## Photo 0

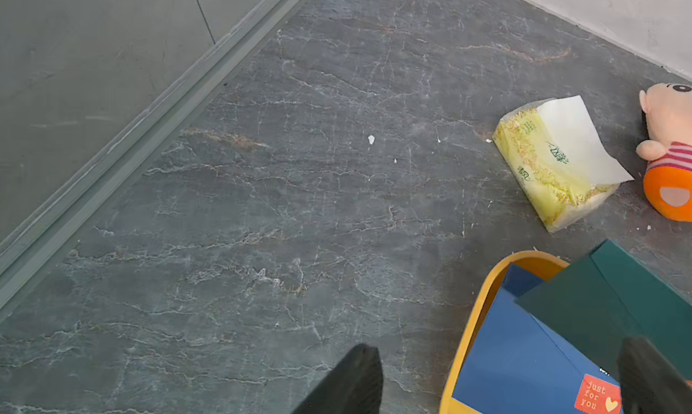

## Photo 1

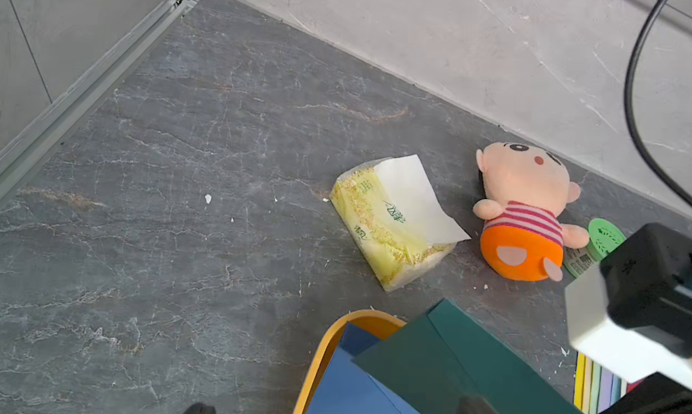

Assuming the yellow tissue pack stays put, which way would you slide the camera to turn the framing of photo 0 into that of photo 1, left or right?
right
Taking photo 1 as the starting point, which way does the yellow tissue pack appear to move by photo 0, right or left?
right
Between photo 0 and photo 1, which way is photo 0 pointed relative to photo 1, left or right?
left
